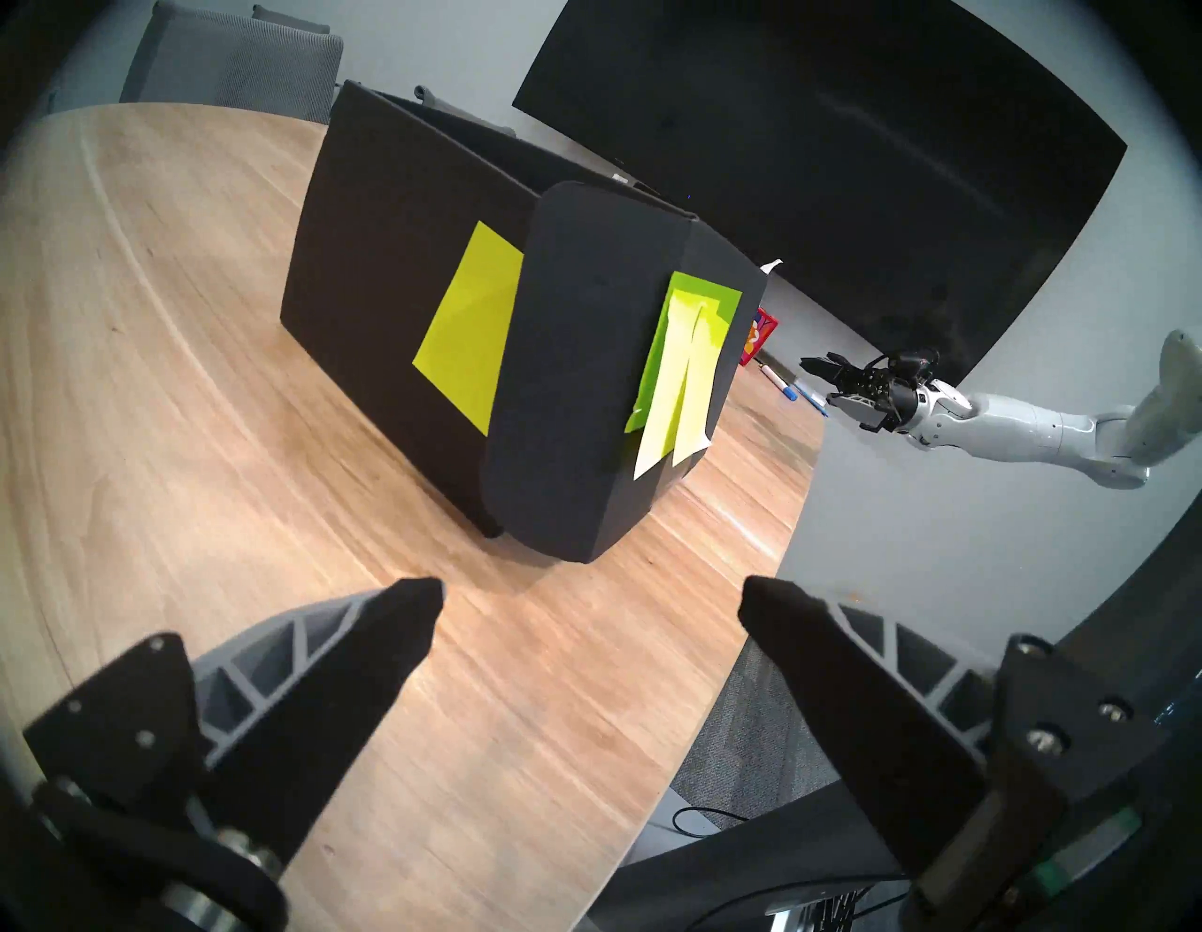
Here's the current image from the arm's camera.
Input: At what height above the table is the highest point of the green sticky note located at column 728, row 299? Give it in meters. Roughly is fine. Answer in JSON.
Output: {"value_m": 0.16}
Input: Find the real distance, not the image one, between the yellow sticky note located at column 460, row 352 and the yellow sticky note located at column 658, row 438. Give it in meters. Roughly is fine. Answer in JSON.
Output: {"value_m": 0.10}
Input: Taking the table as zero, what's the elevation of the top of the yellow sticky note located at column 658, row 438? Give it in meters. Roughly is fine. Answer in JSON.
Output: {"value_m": 0.15}
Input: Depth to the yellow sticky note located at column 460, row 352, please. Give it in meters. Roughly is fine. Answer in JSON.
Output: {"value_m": 0.20}
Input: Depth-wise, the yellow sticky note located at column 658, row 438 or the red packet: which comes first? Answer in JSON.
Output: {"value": "yellow sticky note"}
